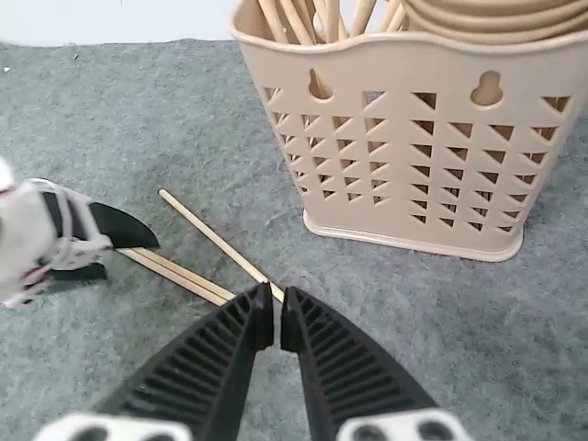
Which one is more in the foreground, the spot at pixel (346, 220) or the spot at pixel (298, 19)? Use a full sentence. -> In this photo, of the spot at pixel (346, 220) and the spot at pixel (298, 19), the one closer to the camera is the spot at pixel (298, 19).
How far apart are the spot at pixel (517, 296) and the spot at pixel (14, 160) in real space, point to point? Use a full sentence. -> The segment joining the spot at pixel (517, 296) and the spot at pixel (14, 160) has a length of 47.7 centimetres.
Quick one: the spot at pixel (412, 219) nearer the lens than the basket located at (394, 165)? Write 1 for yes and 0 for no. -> 0
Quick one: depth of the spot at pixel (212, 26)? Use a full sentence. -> The camera depth at the spot at pixel (212, 26) is 46.1 centimetres.
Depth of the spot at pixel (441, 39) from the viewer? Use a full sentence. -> From where the picture was taken, the spot at pixel (441, 39) is about 14.5 centimetres away.
